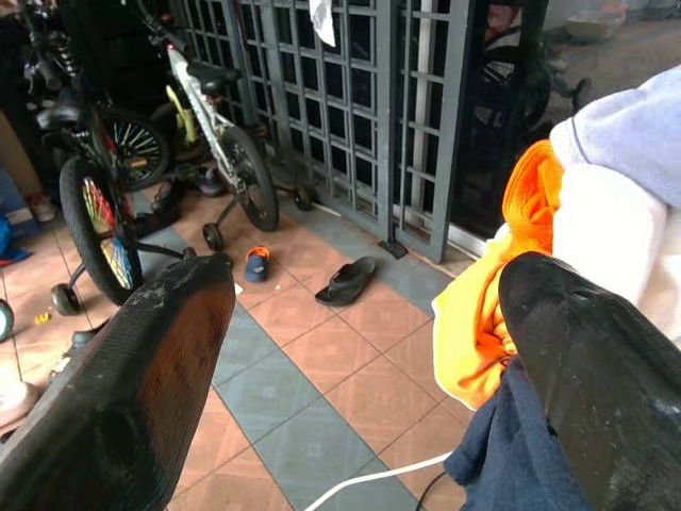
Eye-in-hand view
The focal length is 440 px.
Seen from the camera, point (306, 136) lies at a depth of 1.549 m.
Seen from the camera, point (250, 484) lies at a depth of 0.887 m.
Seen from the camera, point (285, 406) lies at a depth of 1.018 m.
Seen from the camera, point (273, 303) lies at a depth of 1.274 m.
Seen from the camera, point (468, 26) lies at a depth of 0.959 m.
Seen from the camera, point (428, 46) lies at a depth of 1.078 m.
